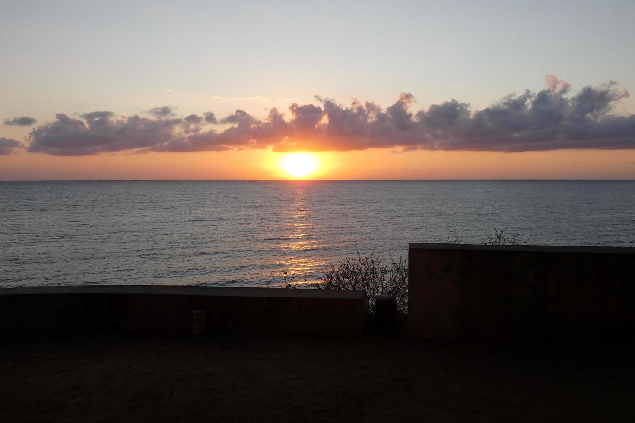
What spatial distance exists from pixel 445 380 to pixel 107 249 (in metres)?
45.5

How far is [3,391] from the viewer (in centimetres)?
522

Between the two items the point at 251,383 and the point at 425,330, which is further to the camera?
the point at 425,330

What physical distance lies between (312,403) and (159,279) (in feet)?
100.0

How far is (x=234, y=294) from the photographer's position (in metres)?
7.38

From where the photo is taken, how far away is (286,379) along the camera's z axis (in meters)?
5.50

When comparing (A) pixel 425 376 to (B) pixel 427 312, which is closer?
(A) pixel 425 376

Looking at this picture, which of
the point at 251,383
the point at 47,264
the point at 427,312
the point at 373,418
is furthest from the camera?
the point at 47,264

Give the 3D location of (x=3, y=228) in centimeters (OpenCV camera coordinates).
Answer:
(-3967, 215, 6319)

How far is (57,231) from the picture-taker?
5988 centimetres

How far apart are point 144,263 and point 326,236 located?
21429 mm

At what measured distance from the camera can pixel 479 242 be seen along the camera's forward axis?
4662 centimetres

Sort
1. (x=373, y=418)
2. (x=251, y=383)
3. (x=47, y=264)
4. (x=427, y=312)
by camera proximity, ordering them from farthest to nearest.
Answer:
(x=47, y=264) > (x=427, y=312) > (x=251, y=383) > (x=373, y=418)

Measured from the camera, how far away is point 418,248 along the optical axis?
6.79 metres

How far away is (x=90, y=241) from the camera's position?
50812 mm

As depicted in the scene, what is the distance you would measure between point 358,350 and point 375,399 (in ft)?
5.07

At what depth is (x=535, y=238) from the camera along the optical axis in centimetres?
5216

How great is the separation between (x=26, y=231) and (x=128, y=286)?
198 feet

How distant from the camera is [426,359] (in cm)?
613

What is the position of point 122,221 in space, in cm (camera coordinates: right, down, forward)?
(-2848, 142, 7325)

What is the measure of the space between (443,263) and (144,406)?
4052mm

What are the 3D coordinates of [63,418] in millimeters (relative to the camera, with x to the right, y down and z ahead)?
(-2335, 1899, 4598)

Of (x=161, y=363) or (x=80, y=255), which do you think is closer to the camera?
(x=161, y=363)
